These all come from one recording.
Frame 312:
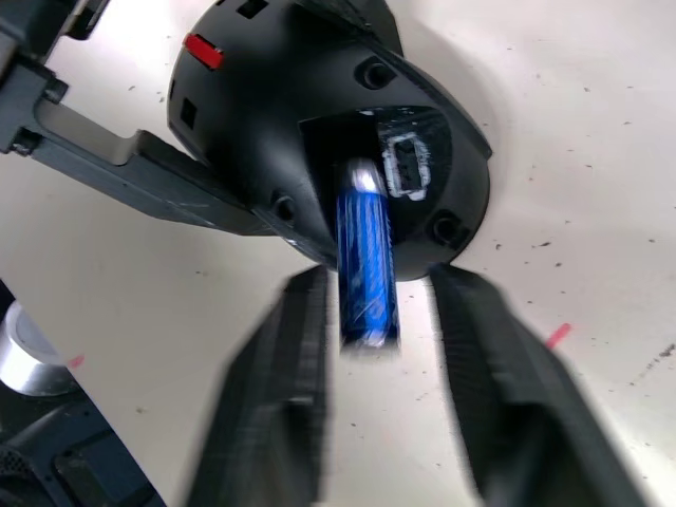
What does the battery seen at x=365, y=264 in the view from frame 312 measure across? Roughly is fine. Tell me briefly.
I'd say 13 millimeters.
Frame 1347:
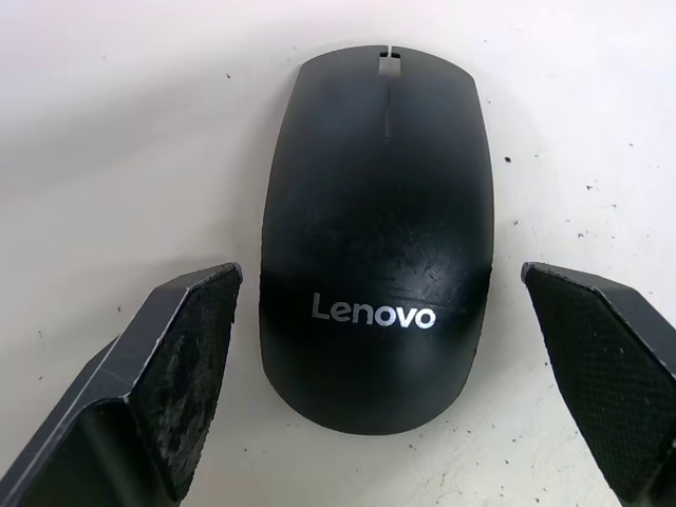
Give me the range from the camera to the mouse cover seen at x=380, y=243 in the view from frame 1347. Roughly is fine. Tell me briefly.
Depth: 91 millimeters.
